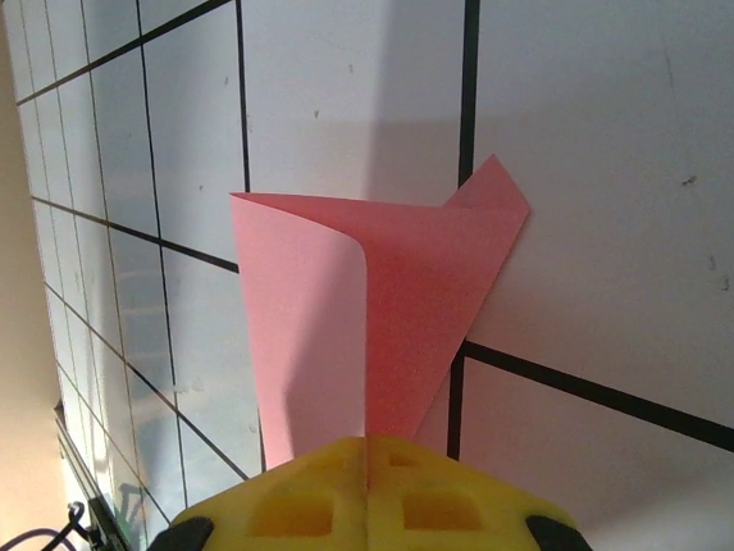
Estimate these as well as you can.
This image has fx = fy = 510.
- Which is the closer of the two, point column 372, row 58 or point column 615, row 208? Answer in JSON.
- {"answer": "point column 615, row 208"}
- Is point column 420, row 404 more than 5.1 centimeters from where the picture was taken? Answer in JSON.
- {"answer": true}
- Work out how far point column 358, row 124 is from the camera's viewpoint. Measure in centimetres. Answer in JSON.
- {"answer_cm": 13.7}
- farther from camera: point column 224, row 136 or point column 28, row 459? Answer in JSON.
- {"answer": "point column 28, row 459"}
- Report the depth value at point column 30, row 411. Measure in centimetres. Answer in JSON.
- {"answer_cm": 67.6}
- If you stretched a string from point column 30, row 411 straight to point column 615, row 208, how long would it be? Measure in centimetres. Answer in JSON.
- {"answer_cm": 79.9}
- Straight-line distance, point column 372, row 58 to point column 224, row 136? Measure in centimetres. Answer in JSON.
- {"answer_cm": 8.6}
